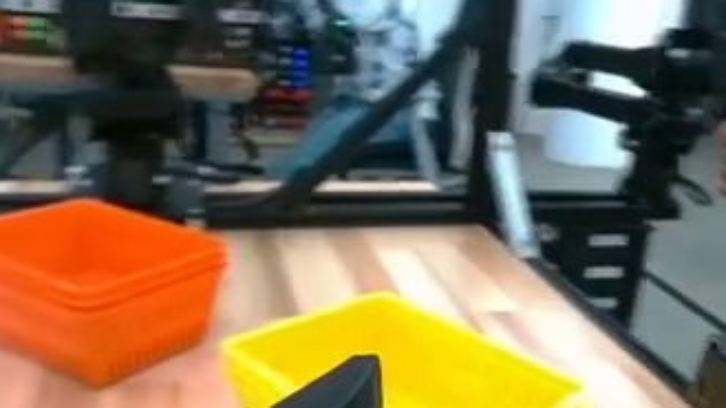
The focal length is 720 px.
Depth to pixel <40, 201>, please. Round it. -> 0.77 m.
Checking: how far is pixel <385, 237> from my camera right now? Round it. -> 0.77 m.
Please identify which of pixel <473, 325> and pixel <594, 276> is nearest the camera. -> Pixel <473, 325>.
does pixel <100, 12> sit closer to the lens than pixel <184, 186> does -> Yes.
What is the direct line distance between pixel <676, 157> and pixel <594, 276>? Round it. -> 0.18 m.
